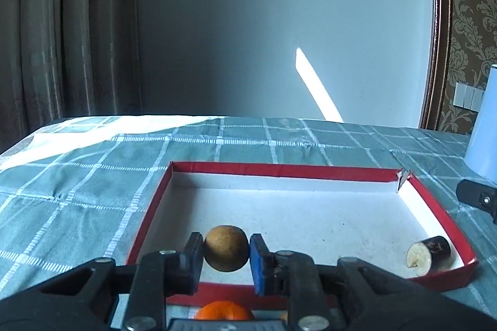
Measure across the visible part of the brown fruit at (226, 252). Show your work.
Real span: about 2.3 cm
Edges: (226, 225), (226, 272)
Apparent span = 272 - 225 = 47 px
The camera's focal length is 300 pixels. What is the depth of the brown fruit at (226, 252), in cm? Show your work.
Distance = focal length * real span / apparent span = 300 * 2.3 / 47 = 14.7 cm
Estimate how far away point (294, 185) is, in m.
0.365
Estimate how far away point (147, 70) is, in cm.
126.8
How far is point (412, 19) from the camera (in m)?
0.863
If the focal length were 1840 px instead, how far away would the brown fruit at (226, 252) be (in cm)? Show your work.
Distance = focal length * real span / apparent span = 1840 * 2.3 / 47 = 90.0 cm
